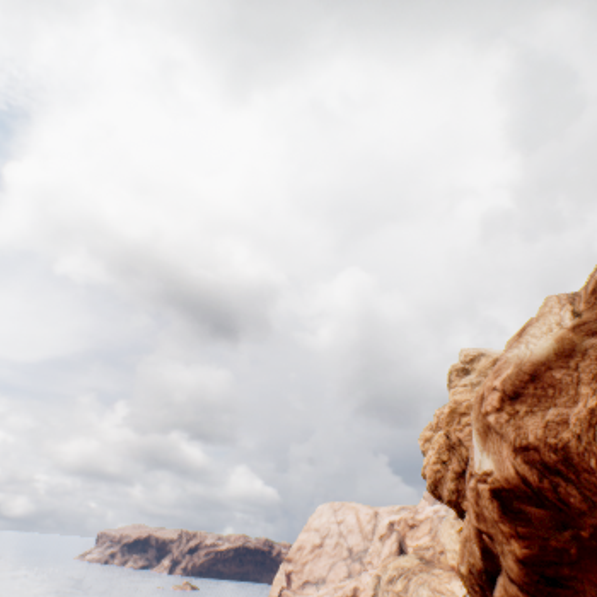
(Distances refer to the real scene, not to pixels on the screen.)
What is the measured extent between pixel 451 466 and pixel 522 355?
147 ft

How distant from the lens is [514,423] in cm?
1808

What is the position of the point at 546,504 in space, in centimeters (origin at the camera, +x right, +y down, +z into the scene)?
(770, 639, 1721)

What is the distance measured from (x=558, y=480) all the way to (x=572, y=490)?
0.43 m

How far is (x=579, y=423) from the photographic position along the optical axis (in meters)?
16.6

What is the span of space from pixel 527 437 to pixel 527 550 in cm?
365

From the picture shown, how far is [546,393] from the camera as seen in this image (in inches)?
694

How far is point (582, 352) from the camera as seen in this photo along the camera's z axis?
1717 centimetres

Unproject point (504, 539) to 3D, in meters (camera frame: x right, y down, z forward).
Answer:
(6.88, 8.09, 18.58)

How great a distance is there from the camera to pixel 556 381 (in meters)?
17.5

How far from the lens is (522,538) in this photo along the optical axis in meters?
17.9

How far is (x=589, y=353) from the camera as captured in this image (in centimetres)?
1700

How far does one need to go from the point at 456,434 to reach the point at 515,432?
143 ft

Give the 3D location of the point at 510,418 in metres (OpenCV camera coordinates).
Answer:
(7.00, 3.97, 18.20)

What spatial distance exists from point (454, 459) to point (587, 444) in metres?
45.6

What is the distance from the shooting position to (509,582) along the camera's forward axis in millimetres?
19370

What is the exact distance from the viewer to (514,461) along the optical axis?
1766 cm

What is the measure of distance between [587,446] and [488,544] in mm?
6489
